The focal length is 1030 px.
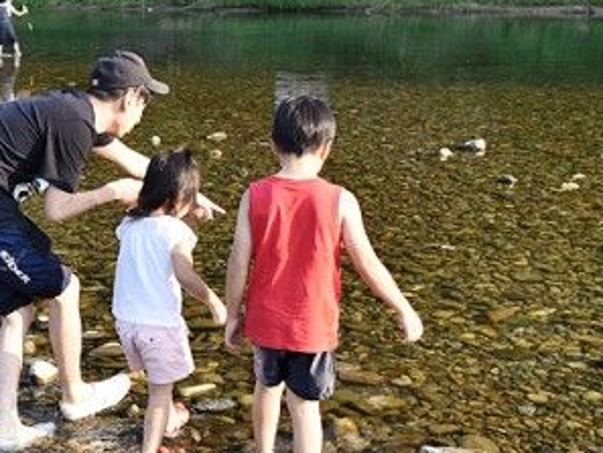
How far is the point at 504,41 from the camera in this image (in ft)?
96.9

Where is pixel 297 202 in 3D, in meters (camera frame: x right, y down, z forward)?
(-0.02, -0.10, 4.30)

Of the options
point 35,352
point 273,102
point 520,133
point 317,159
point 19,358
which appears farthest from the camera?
point 273,102

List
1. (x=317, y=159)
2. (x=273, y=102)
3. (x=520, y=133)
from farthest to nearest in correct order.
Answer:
(x=273, y=102) > (x=520, y=133) > (x=317, y=159)

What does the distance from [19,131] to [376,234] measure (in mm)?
5006

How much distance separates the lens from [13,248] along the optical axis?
5017 millimetres

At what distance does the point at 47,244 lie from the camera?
5302 mm

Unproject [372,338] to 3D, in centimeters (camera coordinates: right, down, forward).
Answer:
(45, 73, 692)

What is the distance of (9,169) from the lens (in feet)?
16.4

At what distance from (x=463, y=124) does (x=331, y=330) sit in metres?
11.3

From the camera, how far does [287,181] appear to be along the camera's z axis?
4333 mm

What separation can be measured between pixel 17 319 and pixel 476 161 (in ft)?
27.6

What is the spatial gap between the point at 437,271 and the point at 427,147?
5461mm

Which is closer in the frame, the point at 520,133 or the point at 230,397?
the point at 230,397

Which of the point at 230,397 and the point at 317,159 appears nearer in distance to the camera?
the point at 317,159

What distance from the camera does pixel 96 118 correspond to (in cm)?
502

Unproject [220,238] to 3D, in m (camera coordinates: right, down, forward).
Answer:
(-0.73, 0.11, 9.20)

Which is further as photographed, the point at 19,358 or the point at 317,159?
the point at 19,358

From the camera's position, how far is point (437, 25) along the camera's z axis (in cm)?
3650

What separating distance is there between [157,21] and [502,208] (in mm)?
32916

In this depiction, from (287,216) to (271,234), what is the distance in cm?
11

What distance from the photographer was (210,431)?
18.0ft

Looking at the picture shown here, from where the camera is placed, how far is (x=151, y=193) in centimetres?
476
